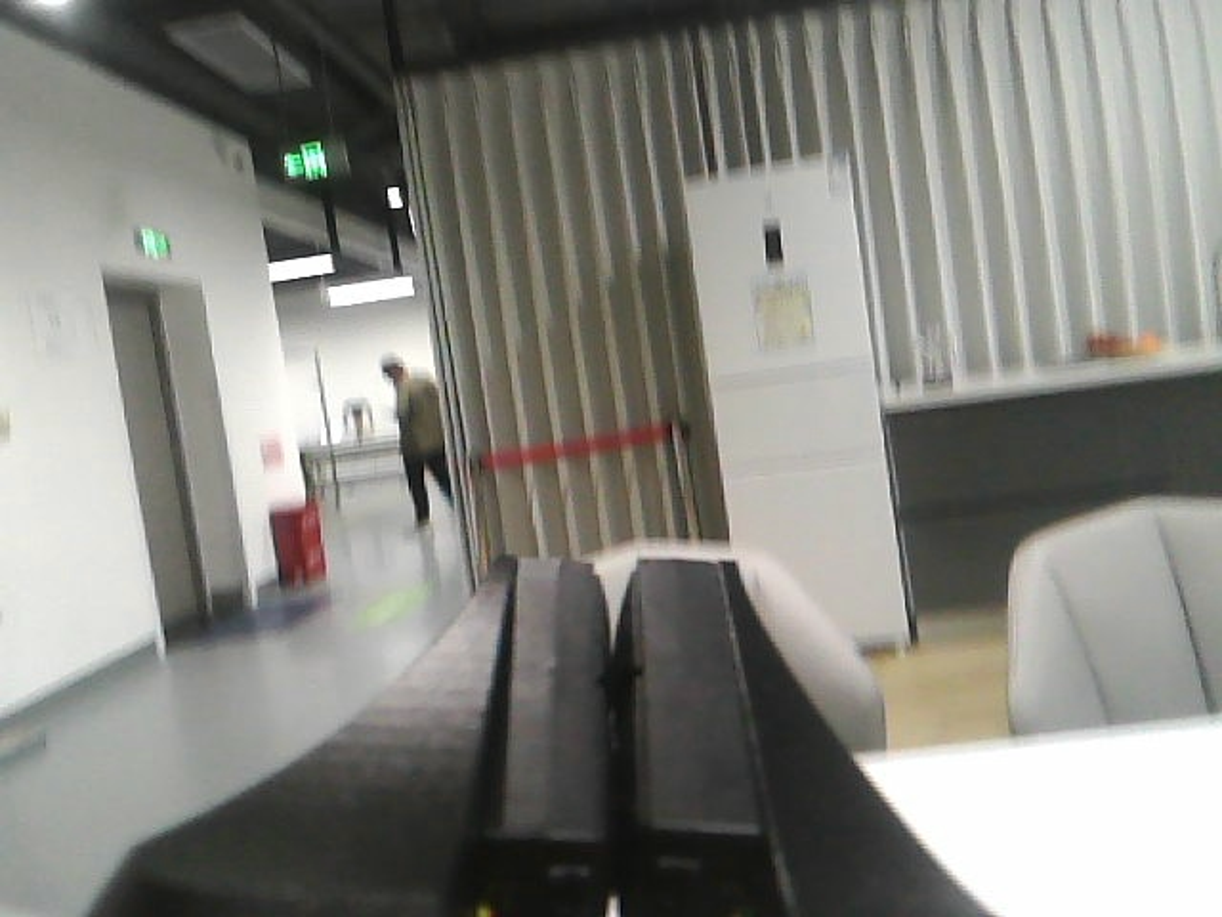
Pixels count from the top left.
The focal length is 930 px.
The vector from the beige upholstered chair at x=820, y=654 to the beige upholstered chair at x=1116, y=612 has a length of 33.6 cm.
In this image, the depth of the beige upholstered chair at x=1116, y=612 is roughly 108.0 cm.
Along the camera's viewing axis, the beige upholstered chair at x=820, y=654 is 113.8 cm out.
